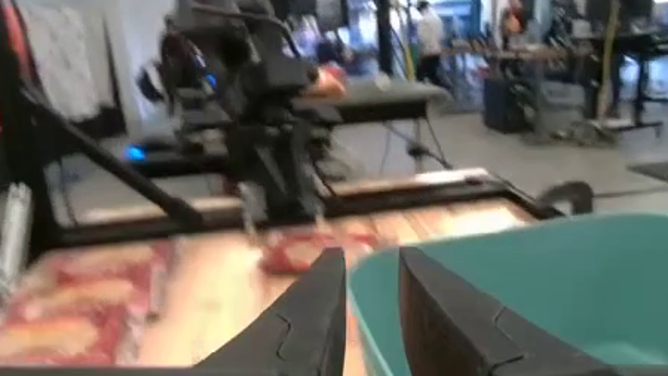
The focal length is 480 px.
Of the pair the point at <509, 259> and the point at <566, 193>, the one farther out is the point at <566, 193>.
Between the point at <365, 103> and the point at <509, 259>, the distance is 28.8 inches.
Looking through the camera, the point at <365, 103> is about 41.7 inches away.
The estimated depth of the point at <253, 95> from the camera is 19.8 inches.
